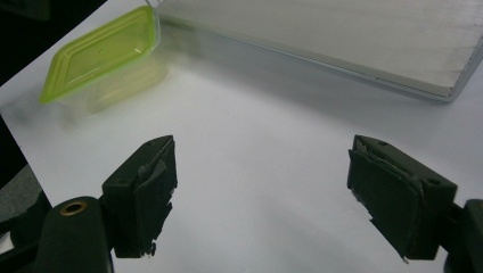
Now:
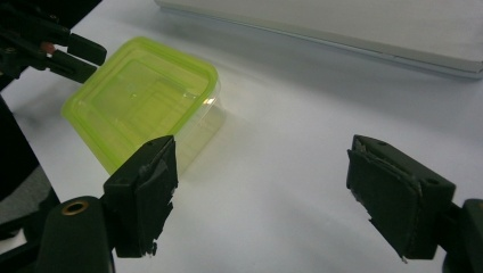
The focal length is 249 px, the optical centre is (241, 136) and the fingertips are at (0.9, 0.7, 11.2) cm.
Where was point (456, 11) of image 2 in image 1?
[429, 41]
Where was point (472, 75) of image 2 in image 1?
[442, 99]
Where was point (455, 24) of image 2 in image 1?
[428, 52]
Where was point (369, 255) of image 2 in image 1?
[352, 261]
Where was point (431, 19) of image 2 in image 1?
[408, 47]
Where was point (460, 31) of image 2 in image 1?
[433, 59]
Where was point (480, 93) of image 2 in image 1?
[448, 115]
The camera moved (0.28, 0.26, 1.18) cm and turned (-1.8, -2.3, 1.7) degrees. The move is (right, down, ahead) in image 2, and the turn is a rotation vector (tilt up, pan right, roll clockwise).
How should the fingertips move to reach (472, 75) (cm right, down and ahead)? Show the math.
Match in image 1: (442, 99)
Lens distortion: small, but the shift is too small to rely on once the turn is undone
Depth ≈ 16.4 cm
Right of the camera ≈ 15.4 cm
Down from the camera ≈ -4.0 cm
From the fingertips = (right, down, depth) - fingertips = (15.4, -4.0, 16.4) - (0.9, 0.7, 11.2) = (14.5, -4.7, 5.2) cm
Is that point where the fingertips would close? no
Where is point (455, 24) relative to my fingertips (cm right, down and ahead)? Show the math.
Match in image 1: (428, 52)
Lens distortion: small, but the shift is too small to rely on once the turn is undone
Depth ≈ 17.4 cm
Right of the camera ≈ 15.1 cm
Down from the camera ≈ -7.9 cm
From the fingertips = (right, down, depth) - fingertips = (15.1, -7.9, 17.4) - (0.9, 0.7, 11.2) = (14.2, -8.6, 6.2) cm
Is that point where the fingertips would close? no
